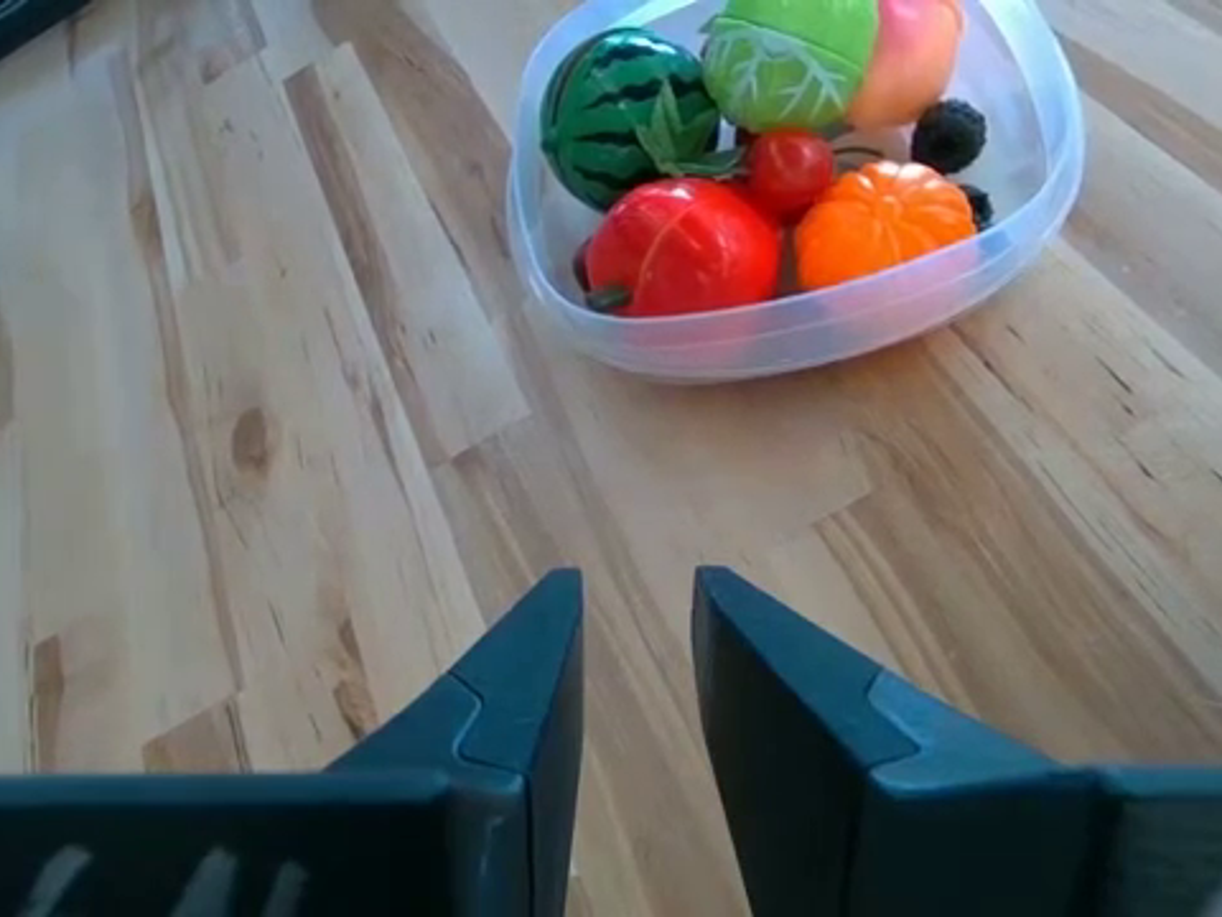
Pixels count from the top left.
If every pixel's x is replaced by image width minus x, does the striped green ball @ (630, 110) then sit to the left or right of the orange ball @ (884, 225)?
right
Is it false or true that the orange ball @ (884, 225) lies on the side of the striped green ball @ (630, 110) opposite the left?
true
